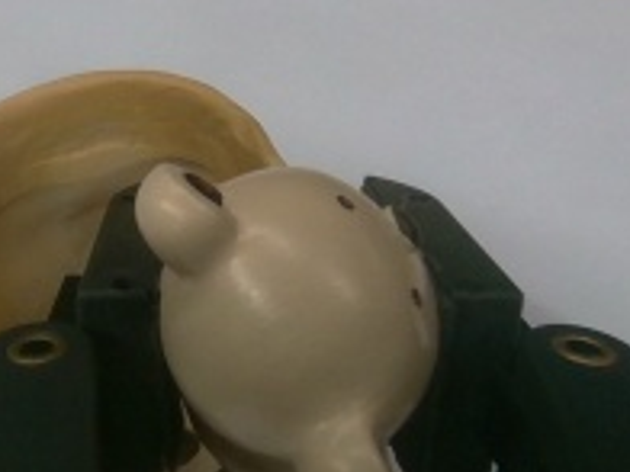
Using depth, how far is point (319,415) from point (303,91), in cm?
15.4 cm
At what distance from the camera does point (303,91) appear, in cm?
21.3 cm
Compare the depth of point (30,155) and point (210,313); which is closer to the camera?
point (210,313)
Please tell me whether point (483,94) or point (319,415) is farther from the camera.
point (483,94)
